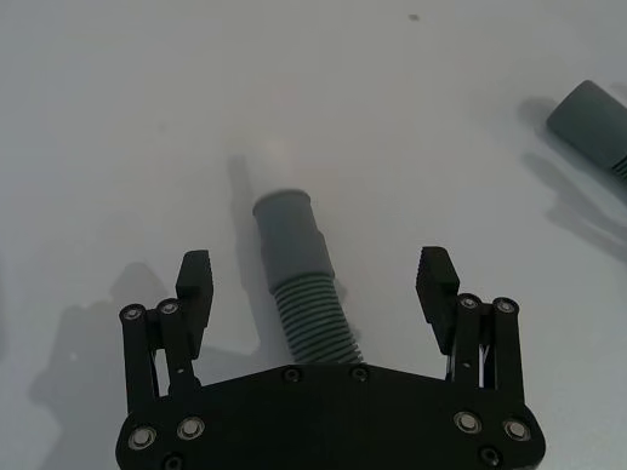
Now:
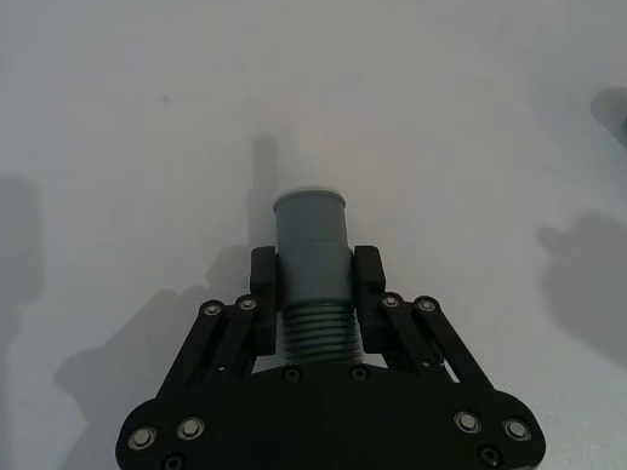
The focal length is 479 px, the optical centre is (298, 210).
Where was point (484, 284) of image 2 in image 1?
hidden
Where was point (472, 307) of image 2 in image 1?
hidden
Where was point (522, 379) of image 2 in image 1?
hidden
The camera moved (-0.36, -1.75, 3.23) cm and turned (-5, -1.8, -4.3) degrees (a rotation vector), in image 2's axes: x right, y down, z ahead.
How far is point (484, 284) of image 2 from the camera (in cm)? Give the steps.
Same point in image 1: hidden, so can't triangulate
Depth by eye: about 18.3 cm
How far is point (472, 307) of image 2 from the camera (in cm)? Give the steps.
Same point in image 1: hidden, so can't triangulate
Depth by eye: about 17.9 cm
